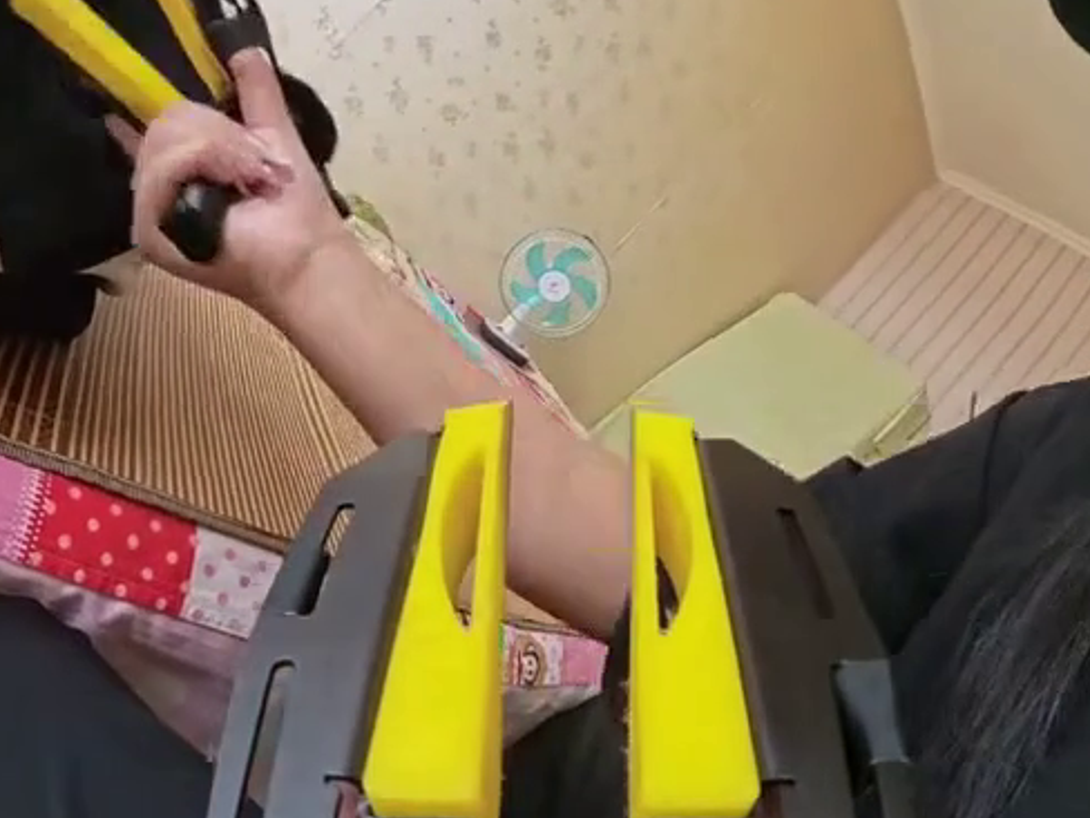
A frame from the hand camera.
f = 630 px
### How far does the fan at pixel (550, 282) lie from the point of view of this shot? Report lengths in m. Round it. Use a full sentence.
The depth at the fan at pixel (550, 282) is 2.1 m.

### width of the fan at pixel (550, 282)? Report lengths in m. Round it. Use a full sentence.
The real-world width of the fan at pixel (550, 282) is close to 0.4 m.

